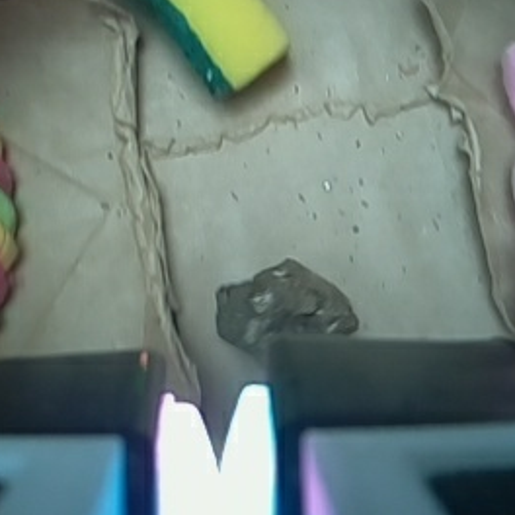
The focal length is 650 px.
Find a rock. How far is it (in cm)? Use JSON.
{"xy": [289, 299], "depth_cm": 20.9}
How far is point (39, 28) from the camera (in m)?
0.222
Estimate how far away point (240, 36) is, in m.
0.197
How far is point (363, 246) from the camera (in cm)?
21.1
